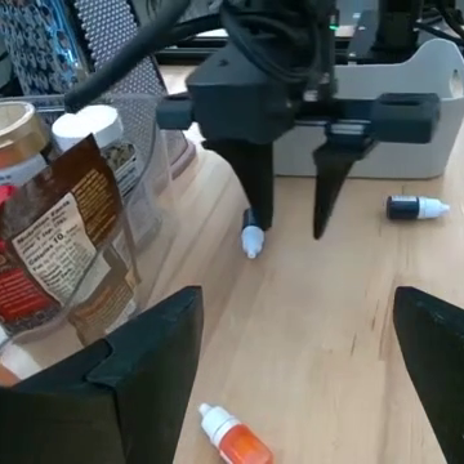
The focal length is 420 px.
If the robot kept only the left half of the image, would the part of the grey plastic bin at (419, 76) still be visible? No
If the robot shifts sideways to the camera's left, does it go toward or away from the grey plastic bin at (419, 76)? Away from
